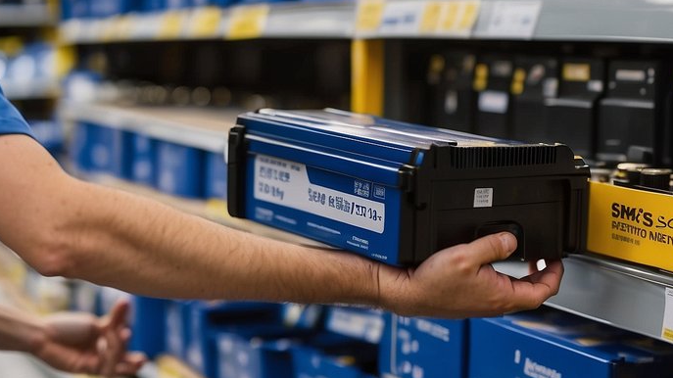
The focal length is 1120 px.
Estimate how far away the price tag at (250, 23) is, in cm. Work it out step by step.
Endpoints: (227, 21), (266, 21)
True span ≈ 11.0 cm
Span in pixels = 266 - 227 = 39 px
Distance from the camera = focal length × true span / span in pixels = 1120 × 11.0 / 39 = 315.9 cm
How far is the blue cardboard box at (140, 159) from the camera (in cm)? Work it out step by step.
Endpoints: (140, 133), (137, 184)
True span ≈ 18.4 cm
Span in pixels = √((140 - 137)² + (184 - 133)²) = 51 px
Distance from the camera = focal length × true span / span in pixels = 1120 × 18.4 / 51 = 404.1 cm
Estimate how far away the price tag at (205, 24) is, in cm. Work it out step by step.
Endpoints: (189, 22), (221, 22)
True span ≈ 9.8 cm
Span in pixels = 221 - 189 = 32 px
Distance from the camera = focal length × true span / span in pixels = 1120 × 9.8 / 32 = 343.0 cm
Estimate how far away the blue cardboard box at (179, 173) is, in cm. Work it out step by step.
Endpoints: (179, 144), (179, 196)
True span ≈ 17.2 cm
Span in pixels = 196 - 144 = 52 px
Distance from the camera = focal length × true span / span in pixels = 1120 × 17.2 / 52 = 370.5 cm
